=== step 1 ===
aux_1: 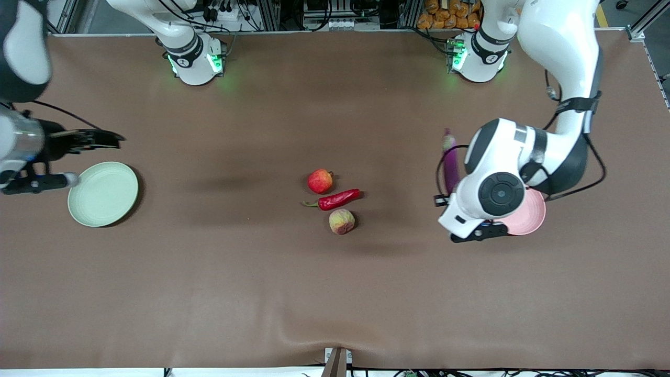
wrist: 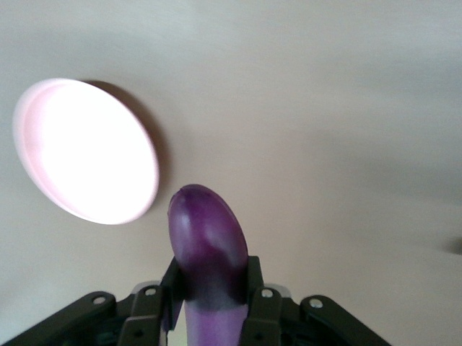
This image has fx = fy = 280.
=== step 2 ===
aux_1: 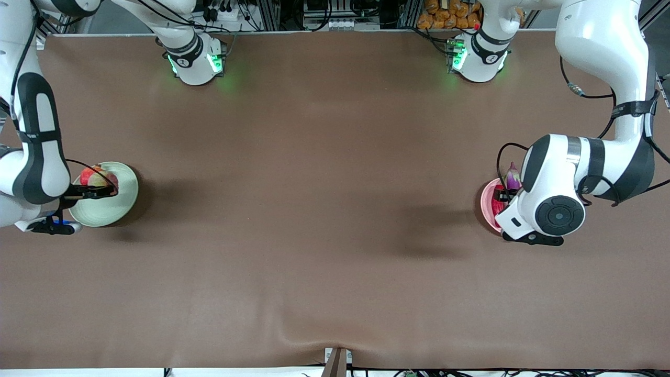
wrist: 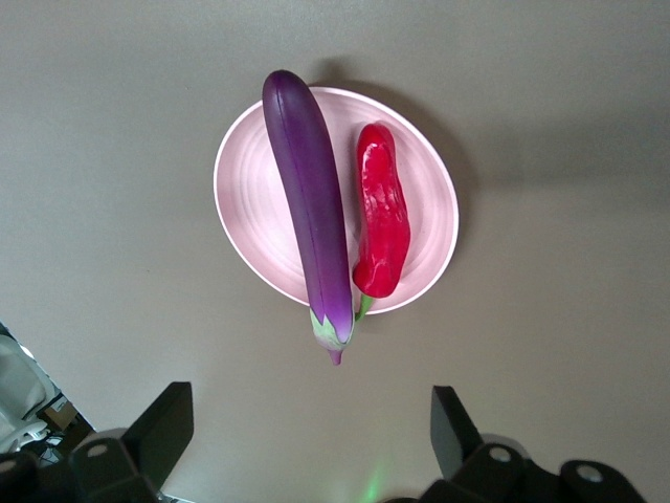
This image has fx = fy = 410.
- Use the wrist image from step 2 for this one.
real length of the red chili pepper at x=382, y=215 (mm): 130
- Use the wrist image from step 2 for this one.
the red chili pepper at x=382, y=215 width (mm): 33
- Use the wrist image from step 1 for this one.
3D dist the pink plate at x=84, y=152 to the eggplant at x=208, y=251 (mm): 322
